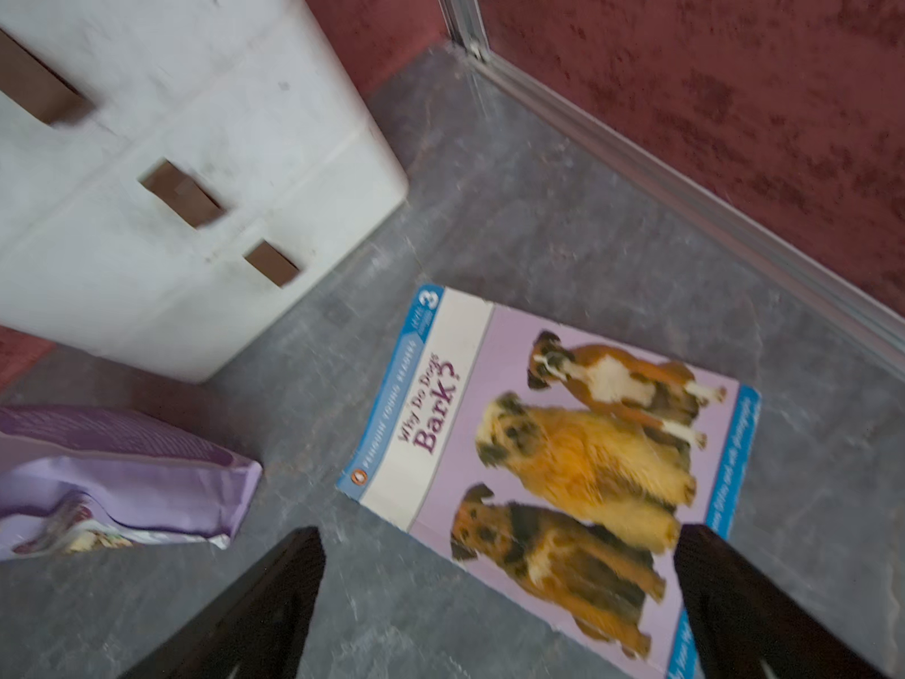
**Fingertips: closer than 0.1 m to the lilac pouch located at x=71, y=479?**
no

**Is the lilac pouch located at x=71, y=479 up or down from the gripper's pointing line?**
down

